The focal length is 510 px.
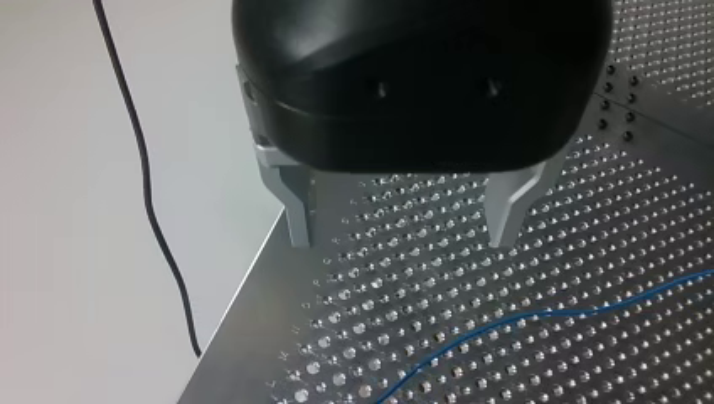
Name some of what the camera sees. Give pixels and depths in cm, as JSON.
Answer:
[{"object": "holey worktop", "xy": [546, 253], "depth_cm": 45.4}]

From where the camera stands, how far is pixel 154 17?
41.68 inches

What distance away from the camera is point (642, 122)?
22.24 inches

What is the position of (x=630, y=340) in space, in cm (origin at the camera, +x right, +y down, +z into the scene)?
(22.5, 10.3, 43.2)

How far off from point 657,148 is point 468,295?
29.9 centimetres

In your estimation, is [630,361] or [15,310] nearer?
[630,361]

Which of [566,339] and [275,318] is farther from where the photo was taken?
[566,339]

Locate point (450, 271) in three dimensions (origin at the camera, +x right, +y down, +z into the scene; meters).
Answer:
(0.072, 0.045, 0.423)

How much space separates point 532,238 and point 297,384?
24.3cm

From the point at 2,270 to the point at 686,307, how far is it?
93.6 cm

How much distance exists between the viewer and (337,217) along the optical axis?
0.42 metres

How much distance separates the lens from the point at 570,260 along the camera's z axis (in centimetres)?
45.6

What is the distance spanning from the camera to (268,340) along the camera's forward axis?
0.36 meters

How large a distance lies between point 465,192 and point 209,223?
0.54 m

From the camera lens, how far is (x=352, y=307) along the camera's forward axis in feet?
1.28

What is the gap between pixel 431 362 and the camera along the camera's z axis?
15.00 inches

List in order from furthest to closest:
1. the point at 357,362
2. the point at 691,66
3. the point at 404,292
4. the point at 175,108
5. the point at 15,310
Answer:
1. the point at 175,108
2. the point at 15,310
3. the point at 691,66
4. the point at 404,292
5. the point at 357,362

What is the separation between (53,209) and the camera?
0.88m
